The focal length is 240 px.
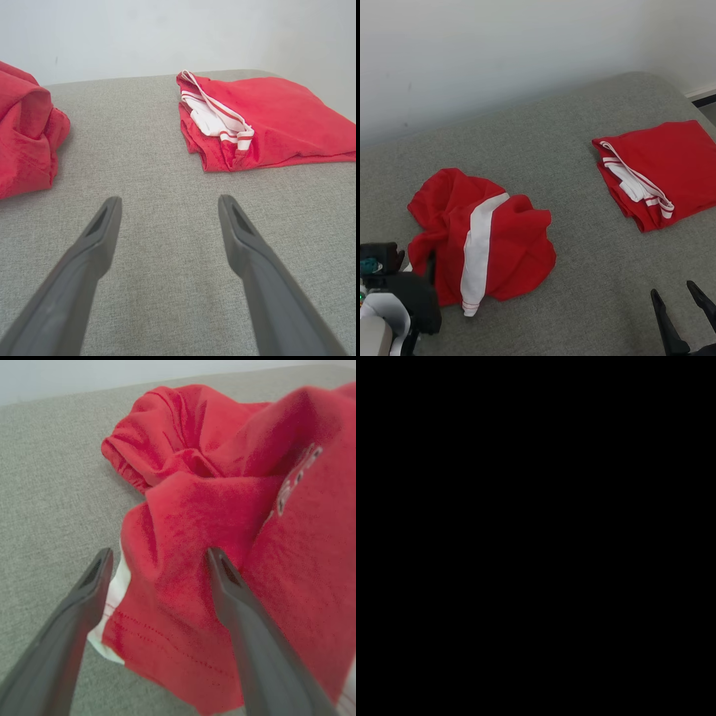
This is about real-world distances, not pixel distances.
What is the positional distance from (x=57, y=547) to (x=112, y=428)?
0.14 metres

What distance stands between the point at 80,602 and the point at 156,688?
0.217ft

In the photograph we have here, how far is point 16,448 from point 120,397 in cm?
13.3

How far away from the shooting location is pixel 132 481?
0.540 feet

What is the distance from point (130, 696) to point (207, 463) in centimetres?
12.6

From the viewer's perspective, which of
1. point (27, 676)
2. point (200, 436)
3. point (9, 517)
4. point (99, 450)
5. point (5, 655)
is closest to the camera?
point (27, 676)

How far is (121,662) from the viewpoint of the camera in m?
0.11

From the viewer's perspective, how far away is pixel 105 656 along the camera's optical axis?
4.42 inches

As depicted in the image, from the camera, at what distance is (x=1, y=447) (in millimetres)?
181

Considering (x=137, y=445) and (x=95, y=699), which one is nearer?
(x=95, y=699)

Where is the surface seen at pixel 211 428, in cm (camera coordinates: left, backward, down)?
(-2.2, -16.6, -7.3)

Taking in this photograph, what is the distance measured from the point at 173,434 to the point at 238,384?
246 mm

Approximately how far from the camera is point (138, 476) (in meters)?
0.16

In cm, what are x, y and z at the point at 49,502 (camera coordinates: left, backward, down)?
(8.6, -15.5, -2.4)

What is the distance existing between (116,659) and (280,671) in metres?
0.08

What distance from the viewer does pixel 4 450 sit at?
178 mm

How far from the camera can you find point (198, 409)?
179 millimetres

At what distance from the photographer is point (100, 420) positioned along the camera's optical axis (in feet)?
0.74

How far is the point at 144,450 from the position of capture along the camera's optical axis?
0.16 meters

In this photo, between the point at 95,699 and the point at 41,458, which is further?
the point at 41,458

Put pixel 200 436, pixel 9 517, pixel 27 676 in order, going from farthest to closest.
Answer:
pixel 200 436, pixel 9 517, pixel 27 676

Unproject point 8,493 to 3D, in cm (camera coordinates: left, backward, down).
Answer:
(11.5, -15.3, -3.0)

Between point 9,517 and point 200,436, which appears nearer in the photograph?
point 9,517
